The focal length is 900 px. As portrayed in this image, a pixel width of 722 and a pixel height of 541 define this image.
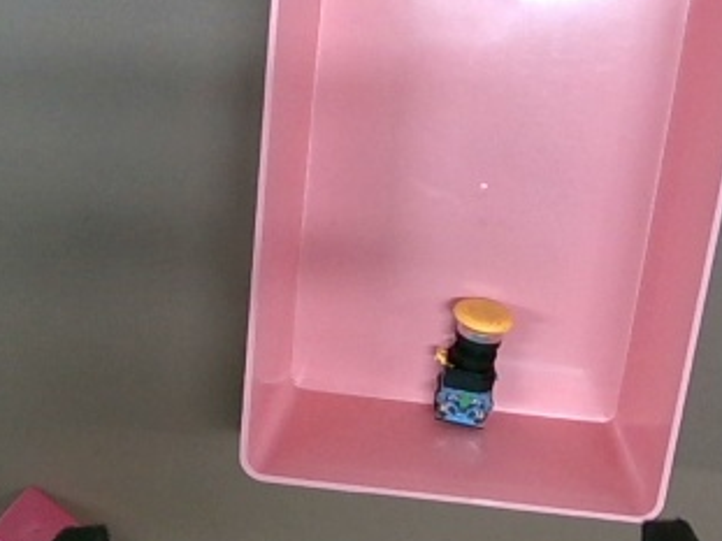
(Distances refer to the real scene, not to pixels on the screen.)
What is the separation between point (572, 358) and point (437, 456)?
111mm

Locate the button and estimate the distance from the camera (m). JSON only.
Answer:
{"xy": [472, 363], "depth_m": 0.570}

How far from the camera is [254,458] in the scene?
537mm

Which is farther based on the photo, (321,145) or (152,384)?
(152,384)

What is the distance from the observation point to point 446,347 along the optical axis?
60.2 cm

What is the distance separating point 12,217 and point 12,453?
0.564 feet

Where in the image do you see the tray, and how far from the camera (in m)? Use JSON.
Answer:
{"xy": [272, 182], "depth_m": 0.505}

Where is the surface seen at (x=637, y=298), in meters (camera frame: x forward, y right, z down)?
(0.575, 0.180, 0.018)

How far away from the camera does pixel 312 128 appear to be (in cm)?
56.7

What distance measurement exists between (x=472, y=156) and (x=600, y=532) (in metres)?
0.283

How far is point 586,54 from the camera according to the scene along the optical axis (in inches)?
21.00

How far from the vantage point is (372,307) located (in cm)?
60.0

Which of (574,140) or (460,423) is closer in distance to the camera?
(574,140)

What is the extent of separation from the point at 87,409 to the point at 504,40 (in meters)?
0.376

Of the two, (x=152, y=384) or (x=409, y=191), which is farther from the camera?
(x=152, y=384)

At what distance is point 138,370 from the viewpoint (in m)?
0.629

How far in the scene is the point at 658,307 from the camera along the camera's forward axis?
53.6 centimetres

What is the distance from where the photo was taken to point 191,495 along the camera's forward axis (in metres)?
0.655

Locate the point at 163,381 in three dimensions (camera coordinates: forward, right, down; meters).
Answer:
(0.629, -0.132, 0.075)
